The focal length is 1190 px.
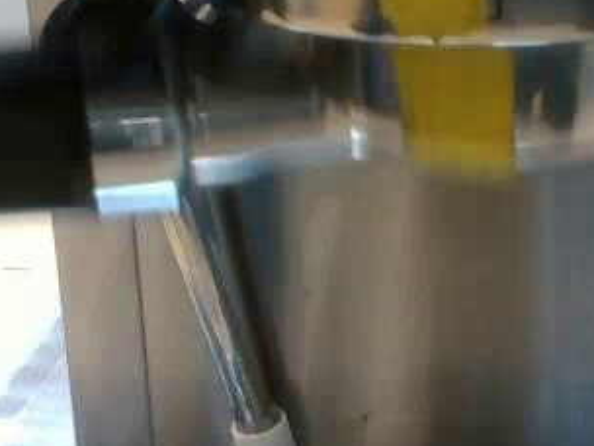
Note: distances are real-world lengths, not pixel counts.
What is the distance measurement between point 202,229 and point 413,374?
5.6 cm

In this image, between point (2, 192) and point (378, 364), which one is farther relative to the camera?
point (378, 364)

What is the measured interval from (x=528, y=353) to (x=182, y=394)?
8.3cm

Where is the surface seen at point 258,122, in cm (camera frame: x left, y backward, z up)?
(0.5, -17.3, 1.4)

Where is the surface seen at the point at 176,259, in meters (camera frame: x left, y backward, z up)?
(0.027, -0.272, -0.008)

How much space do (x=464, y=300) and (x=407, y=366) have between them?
0.02 meters

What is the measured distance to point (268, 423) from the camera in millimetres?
268

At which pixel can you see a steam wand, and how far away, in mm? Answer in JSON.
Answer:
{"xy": [233, 341], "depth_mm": 261}

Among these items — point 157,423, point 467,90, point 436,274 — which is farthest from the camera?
point 157,423

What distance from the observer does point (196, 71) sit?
173 mm

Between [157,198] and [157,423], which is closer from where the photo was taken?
[157,198]

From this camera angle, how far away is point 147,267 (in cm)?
27.3

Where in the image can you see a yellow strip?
(448,47)

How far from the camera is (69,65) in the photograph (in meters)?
0.17

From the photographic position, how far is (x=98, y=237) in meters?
0.27

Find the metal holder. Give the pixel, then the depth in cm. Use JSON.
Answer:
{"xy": [262, 126], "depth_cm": 17.3}

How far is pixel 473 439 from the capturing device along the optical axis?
266 millimetres

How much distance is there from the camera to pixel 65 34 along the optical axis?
23.5cm

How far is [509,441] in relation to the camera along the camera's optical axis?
264 mm

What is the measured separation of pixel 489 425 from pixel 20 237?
1.174 ft
